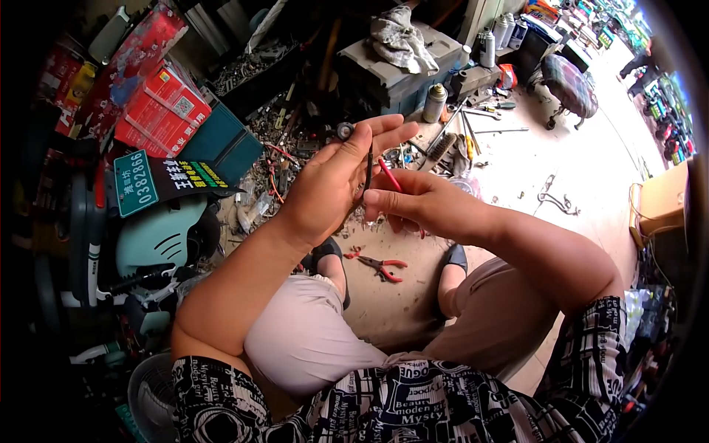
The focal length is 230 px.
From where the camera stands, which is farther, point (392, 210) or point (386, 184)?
point (386, 184)

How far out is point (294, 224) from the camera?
181mm

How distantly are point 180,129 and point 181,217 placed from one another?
0.717 feet

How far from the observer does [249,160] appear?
0.76 meters

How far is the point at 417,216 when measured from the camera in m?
0.20

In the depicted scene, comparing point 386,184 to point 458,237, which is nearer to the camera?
point 458,237

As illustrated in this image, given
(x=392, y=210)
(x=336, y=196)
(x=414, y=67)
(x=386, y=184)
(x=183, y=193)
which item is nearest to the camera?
(x=336, y=196)

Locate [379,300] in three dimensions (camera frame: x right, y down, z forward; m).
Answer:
(0.069, 0.270, 0.662)

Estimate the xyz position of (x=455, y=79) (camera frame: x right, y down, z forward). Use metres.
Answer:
(0.346, -0.470, 0.647)

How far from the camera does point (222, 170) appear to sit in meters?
0.66

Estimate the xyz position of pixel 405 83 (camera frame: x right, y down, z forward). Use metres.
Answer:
(0.125, -0.336, 0.511)

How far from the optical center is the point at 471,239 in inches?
7.79

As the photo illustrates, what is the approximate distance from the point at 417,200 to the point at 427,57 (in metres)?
0.49

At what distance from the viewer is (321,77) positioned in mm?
713

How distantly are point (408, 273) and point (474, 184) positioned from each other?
342mm

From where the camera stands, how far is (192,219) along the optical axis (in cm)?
47.2

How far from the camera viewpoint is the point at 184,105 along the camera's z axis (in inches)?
14.48

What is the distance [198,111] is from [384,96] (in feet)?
1.56

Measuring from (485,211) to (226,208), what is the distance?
85.8 centimetres

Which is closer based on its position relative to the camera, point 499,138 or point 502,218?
point 502,218

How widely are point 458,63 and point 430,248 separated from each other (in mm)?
659

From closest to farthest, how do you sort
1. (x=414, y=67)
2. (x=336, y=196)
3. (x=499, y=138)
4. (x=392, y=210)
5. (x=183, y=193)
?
1. (x=336, y=196)
2. (x=392, y=210)
3. (x=183, y=193)
4. (x=414, y=67)
5. (x=499, y=138)

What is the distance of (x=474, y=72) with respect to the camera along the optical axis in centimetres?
62.7
